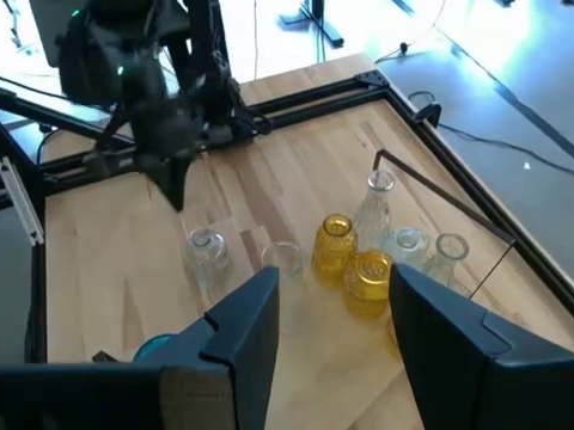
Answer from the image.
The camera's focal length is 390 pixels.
Input: Quick one: the point at column 16, row 45 or the point at column 365, row 147, which is farther out from the camera? Use a full sentence.
Output: In this photo, of the point at column 365, row 147 and the point at column 16, row 45, the more distant one is the point at column 16, row 45.
Input: I'd like the distance from the camera to the point at column 261, row 247. Use a full sentence.
Output: From the viewpoint of this photo, the point at column 261, row 247 is 651 mm away.
Input: How far away does the point at column 141, row 69 sit from the point where this was shot? Use a full sentence.
Output: The distance from the camera to the point at column 141, row 69 is 413 mm.
